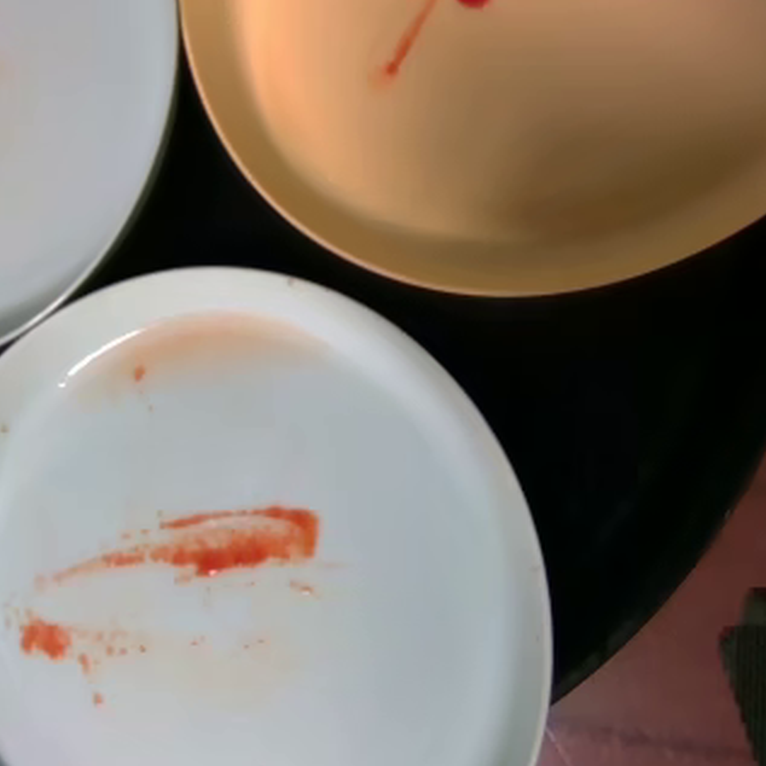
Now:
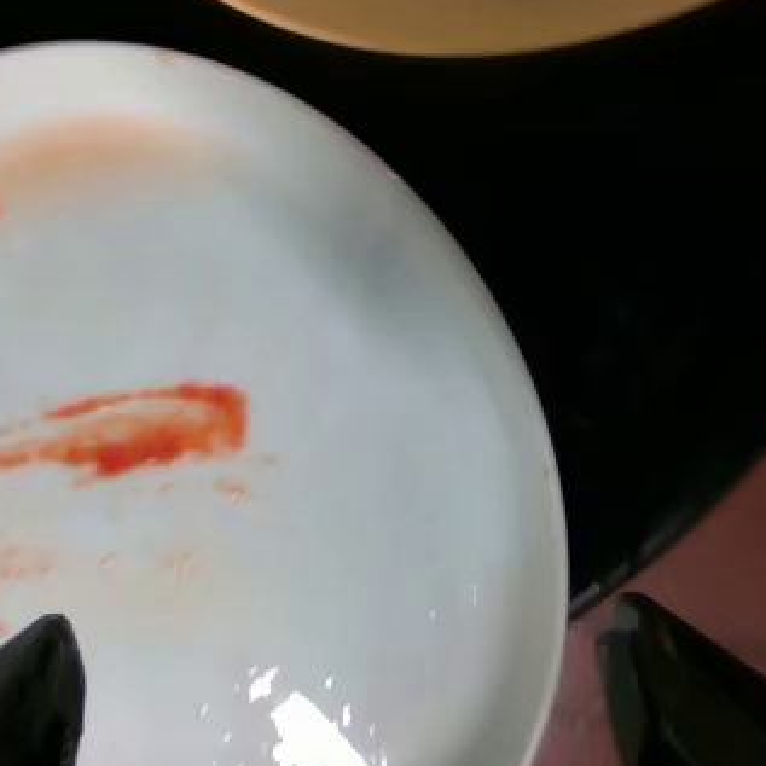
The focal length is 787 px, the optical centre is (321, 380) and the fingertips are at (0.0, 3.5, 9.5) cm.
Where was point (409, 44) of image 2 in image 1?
[456, 287]
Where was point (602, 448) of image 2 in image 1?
[579, 572]
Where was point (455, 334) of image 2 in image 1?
[476, 479]
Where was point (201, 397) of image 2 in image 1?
[284, 516]
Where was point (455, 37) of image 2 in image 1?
[487, 284]
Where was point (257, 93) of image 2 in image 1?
[351, 308]
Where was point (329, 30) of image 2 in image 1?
[405, 275]
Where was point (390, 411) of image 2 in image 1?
[425, 533]
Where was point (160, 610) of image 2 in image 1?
[233, 686]
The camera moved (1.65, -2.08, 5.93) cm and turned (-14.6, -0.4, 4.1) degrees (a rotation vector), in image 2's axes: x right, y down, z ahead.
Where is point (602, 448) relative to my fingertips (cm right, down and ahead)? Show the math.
Match in image 1: (579, 572)
Lens distortion: small
Corrected for the turn = (579, 572) rotated by (14.6, 0.4, -4.1) degrees = (584, 350)
Disparity in y = 350 - 448 = -98 px
Pixels from centre = 350 - 380 = -30 px
Depth = (focal length × move down - pixels from centre × move ahead) / disparity = (787 × (-2.08) - (-30) × 5.93) / (-98) = (-1636.96 - (-177.9)) / (-98) = -1459.06 / (-98) = 14.9 cm
Right of the camera = (x - centre x) × depth / focal length = (602 - 321) × 14.9 / 787 = 5.3 cm
Down from the camera = (y - centre y) × depth / focal length = (448 - 380) × 14.9 / 787 = 1.3 cm
Offset = (right, down, depth) - fingertips = (5.3, 1.3, 14.9) - (0.0, 3.5, 9.5) = (5.3, -2.2, 5.4) cm
If I closed now, would that point be between the fingertips? no
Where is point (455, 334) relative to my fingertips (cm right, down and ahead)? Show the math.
Match in image 1: (476, 479)
Lens distortion: small
Corrected for the turn = (476, 479) rotated by (14.6, 0.4, -4.1) degrees = (482, 266)
Disparity in y = 266 - 334 = -68 px
Pixels from centre = 266 - 380 = -114 px
Depth = (focal length × move down - pixels from centre × move ahead) / disparity = (787 × (-2.08) - (-114) × 5.93) / (-68) = (-1636.96 - (-676.02)) / (-68) = -960.94 / (-68) = 14.1 cm
Right of the camera = (x - centre x) × depth / focal length = (455 - 321) × 14.1 / 787 = 2.4 cm
Down from the camera = (y - centre y) × depth / focal length = (334 - 380) × 14.1 / 787 = -0.8 cm
Offset = (right, down, depth) - fingertips = (2.4, -0.8, 14.1) - (0.0, 3.5, 9.5) = (2.4, -4.3, 4.6) cm
If I closed now, would that point be between the fingertips? no
